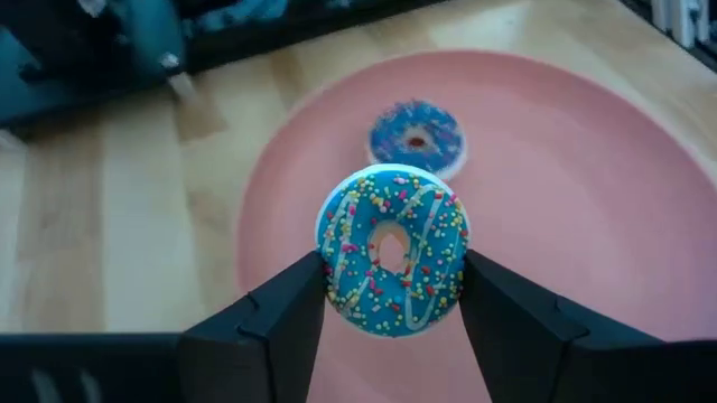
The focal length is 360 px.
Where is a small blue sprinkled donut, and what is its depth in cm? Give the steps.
Position in the image: (417, 139)
Edges: (375, 126), (466, 148)
Span in the image = √((466 − 375)² + (148 − 126)²) = 94 px
Actual span ≈ 4.4 cm
Distance = focal length × actual span ÷ span in the image = 360 × 4.4 ÷ 94 = 16.9 cm
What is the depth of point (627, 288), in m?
0.143
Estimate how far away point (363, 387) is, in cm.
12.8
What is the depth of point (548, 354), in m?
0.062
